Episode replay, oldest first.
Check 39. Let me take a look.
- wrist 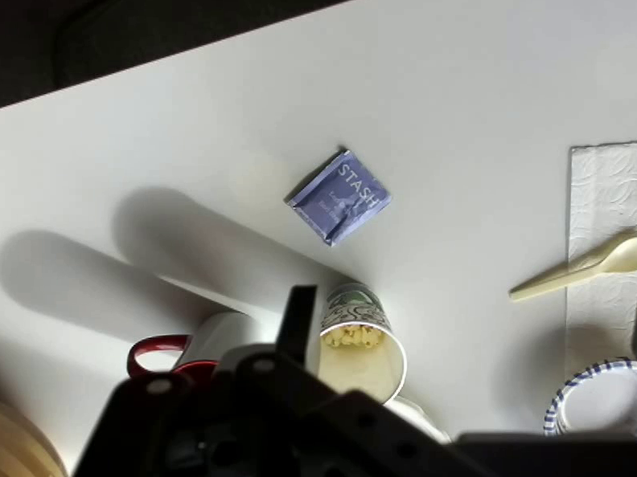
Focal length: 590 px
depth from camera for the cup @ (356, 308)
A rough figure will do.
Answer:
roughly 51 cm
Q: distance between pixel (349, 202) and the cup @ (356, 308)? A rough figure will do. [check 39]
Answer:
roughly 11 cm
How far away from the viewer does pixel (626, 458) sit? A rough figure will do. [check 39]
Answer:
roughly 9 cm
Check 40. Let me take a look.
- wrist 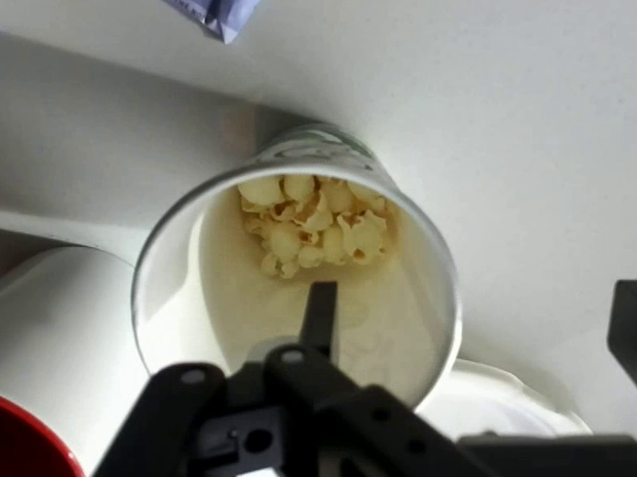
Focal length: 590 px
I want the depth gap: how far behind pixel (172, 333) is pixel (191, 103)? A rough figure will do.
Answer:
roughly 7 cm
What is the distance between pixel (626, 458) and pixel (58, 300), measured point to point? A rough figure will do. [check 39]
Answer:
roughly 60 cm
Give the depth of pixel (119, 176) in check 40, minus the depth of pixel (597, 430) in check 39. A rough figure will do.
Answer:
-36 cm
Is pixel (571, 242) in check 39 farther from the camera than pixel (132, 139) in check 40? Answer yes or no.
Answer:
yes
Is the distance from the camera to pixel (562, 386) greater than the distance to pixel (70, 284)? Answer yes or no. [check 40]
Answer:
yes
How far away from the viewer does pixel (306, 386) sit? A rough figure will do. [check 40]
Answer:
roughly 11 cm
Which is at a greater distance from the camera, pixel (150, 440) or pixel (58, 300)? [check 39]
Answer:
pixel (58, 300)
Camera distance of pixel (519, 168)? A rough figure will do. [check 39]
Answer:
roughly 54 cm
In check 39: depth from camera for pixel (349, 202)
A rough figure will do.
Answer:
roughly 55 cm
